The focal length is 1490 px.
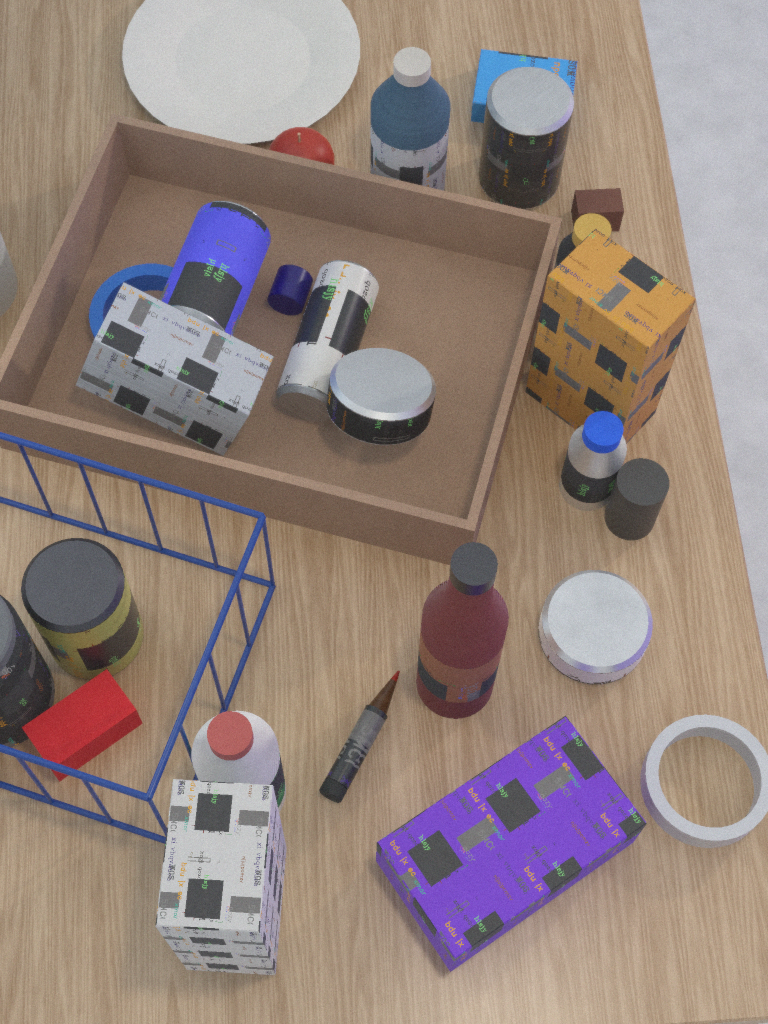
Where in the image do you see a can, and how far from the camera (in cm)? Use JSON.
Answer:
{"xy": [83, 607], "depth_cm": 106.1}

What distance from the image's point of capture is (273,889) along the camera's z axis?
99.4 cm

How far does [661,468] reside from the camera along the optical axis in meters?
1.16

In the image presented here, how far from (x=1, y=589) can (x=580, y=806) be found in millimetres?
484

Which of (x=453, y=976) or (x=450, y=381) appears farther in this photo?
(x=450, y=381)

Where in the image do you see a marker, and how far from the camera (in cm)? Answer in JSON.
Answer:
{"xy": [358, 744], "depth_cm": 111.5}

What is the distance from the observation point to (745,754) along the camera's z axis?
112.4 cm

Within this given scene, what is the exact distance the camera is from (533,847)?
1.04 metres

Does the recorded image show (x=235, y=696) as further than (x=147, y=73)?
No

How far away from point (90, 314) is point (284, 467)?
214 millimetres

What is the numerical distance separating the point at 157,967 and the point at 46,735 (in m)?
0.19

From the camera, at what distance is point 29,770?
102.8cm

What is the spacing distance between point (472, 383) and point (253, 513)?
28.3 centimetres

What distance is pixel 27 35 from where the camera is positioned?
1.43m

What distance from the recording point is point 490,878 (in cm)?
103.1

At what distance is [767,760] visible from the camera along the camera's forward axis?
1107 millimetres

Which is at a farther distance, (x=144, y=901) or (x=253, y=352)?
(x=253, y=352)

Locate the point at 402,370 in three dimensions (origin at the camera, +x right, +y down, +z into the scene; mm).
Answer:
(15, -113, 1191)

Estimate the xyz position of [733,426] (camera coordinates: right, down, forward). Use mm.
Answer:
(480, -117, 2052)
